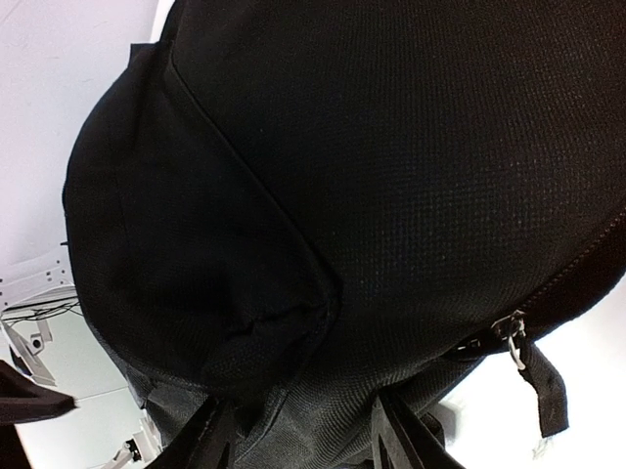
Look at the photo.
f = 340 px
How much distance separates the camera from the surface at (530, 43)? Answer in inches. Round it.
Roughly 2 inches
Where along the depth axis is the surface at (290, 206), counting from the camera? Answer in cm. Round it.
Roughly 9 centimetres
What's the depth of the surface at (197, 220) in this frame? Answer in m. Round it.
Roughly 0.10 metres
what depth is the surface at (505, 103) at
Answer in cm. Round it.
Roughly 6 centimetres
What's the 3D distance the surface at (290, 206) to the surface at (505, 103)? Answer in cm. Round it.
Roughly 6 centimetres
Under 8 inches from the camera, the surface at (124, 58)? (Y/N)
N
